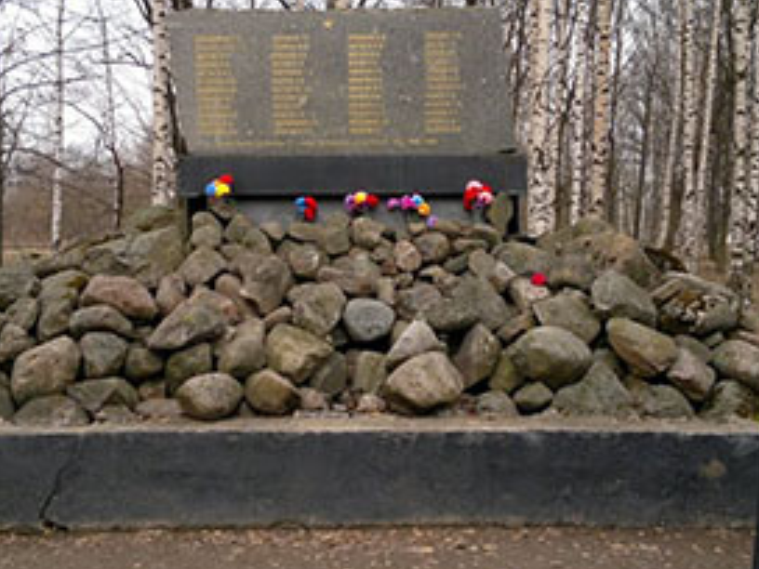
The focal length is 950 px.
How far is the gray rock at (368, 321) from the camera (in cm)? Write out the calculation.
Edges: (341, 322), (395, 322)
True span ≈ 35.5 cm
Span in pixels = 395 - 341 = 54 px
Distance = focal length · true span / span in pixels = 950 · 35.5 / 54 = 624.5 cm
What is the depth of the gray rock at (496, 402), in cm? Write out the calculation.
Edges: (474, 408), (517, 409)
True span ≈ 26.6 cm
Span in pixels = √((517 - 474)² + (409 - 408)²) = 43 px
Distance = focal length · true span / span in pixels = 950 · 26.6 / 43 = 587.7 cm
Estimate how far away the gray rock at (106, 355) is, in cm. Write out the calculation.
Edges: (78, 347), (128, 347)
True span ≈ 31.7 cm
Span in pixels = 128 - 78 = 50 px
Distance = focal length · true span / span in pixels = 950 · 31.7 / 50 = 602.3 cm
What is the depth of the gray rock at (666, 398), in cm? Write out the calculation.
Edges: (635, 400), (691, 403)
True span ≈ 34.6 cm
Span in pixels = √((691 - 635)² + (403 - 400)²) = 56 px
Distance = focal length · true span / span in pixels = 950 · 34.6 / 56 = 587.0 cm
